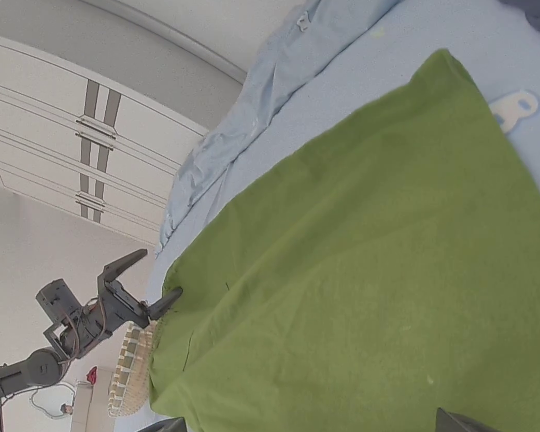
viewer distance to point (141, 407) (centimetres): 50.7
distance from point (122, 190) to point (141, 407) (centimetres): 164.1
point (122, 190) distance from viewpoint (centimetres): 183.6
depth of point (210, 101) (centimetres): 141.8
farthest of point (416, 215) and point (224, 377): point (224, 377)
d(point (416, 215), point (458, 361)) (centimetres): 8.3
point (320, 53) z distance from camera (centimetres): 44.5
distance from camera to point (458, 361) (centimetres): 8.0
